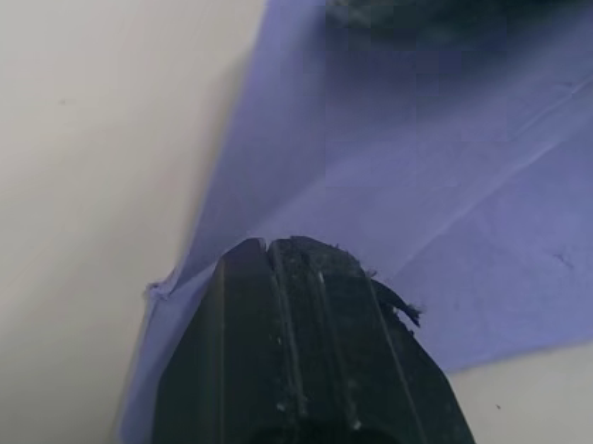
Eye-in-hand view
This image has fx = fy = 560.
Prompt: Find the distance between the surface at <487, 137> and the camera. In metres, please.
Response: Approx. 0.107 m.

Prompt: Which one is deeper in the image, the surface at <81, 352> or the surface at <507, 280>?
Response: The surface at <507, 280>.

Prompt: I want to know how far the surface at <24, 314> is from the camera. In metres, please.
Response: Approx. 0.087 m.

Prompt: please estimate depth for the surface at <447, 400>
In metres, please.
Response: Approx. 0.065 m.

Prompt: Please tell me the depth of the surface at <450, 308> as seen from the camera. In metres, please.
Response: Approx. 0.104 m.

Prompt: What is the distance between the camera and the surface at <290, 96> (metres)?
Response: Approx. 0.104 m.

